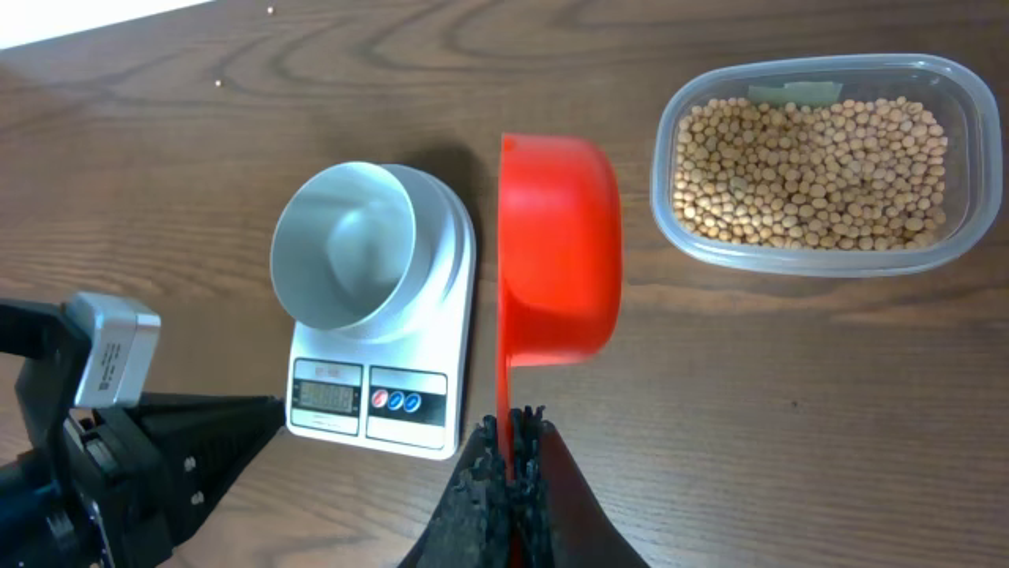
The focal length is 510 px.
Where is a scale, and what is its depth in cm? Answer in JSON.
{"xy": [376, 369], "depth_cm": 39.2}
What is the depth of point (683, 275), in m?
0.349
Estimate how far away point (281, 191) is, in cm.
49.4
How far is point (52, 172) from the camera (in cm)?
63.5
